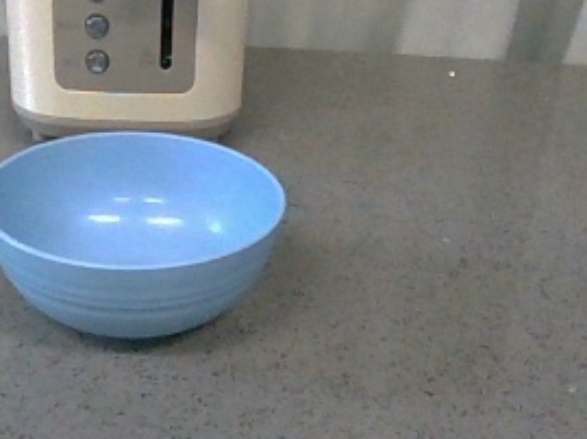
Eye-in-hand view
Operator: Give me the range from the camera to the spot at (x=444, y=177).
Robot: about 0.578 meters
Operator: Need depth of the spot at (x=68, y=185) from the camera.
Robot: about 0.425 meters
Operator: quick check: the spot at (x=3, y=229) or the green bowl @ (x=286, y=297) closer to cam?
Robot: no green bowl visible
